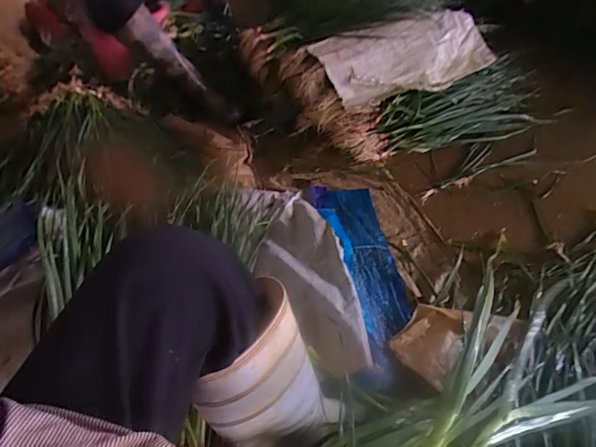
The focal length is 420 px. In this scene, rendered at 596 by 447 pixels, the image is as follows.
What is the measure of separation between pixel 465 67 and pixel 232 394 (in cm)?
115.0

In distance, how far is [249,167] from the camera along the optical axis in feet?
3.966

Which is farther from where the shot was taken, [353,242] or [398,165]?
[398,165]

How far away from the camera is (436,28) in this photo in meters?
1.264

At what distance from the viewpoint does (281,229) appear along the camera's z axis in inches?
39.15

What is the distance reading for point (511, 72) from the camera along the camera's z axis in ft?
4.247

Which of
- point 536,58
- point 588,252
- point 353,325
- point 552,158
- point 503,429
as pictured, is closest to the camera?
point 503,429

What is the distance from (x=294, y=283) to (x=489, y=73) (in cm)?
92.5

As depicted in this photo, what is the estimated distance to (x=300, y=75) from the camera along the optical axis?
49.68 inches

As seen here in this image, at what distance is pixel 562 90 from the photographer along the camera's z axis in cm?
126.4

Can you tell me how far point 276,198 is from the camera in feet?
3.446

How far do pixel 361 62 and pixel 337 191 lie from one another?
399 mm

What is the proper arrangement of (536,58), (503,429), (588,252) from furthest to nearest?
(536,58) > (588,252) > (503,429)

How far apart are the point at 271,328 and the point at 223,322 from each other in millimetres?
67

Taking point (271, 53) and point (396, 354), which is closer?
point (396, 354)

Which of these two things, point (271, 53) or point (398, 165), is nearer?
point (398, 165)

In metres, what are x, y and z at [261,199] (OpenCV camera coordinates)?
(-0.092, -0.059, 1.043)

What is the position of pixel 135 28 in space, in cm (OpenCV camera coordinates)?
(-48.8, -58.6, 125.6)

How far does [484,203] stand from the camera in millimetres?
1046

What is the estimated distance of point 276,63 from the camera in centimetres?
134.7

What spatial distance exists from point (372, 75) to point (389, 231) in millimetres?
493

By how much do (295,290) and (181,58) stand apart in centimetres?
98.2

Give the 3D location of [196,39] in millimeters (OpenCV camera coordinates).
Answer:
(-380, -692, 1575)
